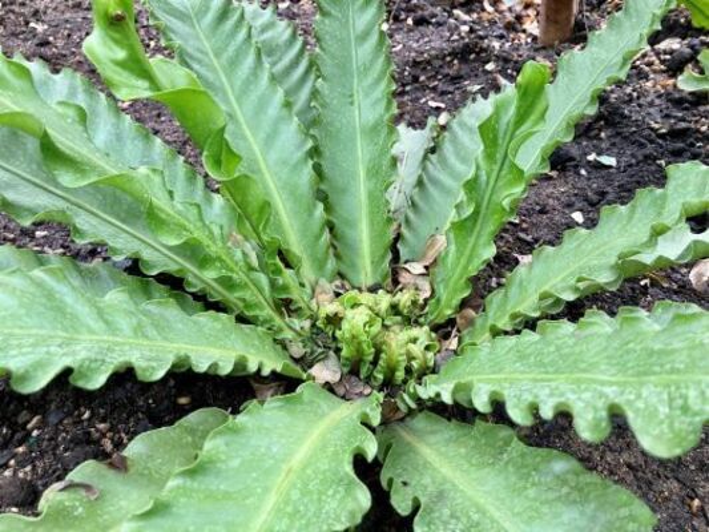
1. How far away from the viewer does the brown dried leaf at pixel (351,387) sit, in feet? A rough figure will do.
5
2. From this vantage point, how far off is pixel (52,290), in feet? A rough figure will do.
4
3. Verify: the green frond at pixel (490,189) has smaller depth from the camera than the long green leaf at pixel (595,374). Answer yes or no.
No
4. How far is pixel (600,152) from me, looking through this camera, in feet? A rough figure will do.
6
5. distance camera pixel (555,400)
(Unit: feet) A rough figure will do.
4
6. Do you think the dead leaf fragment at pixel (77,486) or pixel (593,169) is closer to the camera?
dead leaf fragment at pixel (77,486)
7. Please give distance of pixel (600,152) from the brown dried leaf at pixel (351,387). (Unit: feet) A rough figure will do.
2
